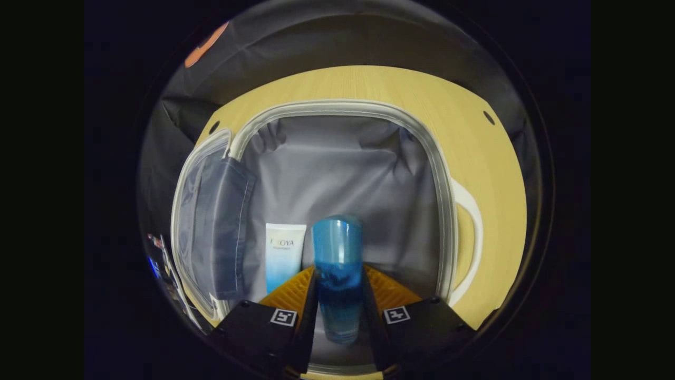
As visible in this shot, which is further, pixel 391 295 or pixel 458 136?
pixel 458 136

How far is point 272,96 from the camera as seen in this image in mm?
335

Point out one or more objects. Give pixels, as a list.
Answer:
- clear blue bottle (337, 243)

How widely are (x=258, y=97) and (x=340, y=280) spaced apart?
50.8cm

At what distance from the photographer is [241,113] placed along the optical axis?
0.350 m

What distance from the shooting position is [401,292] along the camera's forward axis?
0.305 ft

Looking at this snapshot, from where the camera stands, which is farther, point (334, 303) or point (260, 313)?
point (334, 303)

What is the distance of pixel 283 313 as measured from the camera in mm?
67

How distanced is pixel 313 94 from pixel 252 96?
0.205 metres

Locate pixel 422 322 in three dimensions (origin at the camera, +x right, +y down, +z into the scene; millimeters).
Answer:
(39, 61, 55)

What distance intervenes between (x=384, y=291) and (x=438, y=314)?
0.044 meters

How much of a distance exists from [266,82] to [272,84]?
0.072 feet

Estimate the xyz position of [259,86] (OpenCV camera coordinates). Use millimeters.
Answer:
(-220, -384, 341)

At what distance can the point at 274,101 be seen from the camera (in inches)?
12.86

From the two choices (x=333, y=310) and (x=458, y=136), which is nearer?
(x=333, y=310)

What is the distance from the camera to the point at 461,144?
18.6cm

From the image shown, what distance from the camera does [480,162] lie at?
174 millimetres

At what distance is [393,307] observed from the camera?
7.7 centimetres
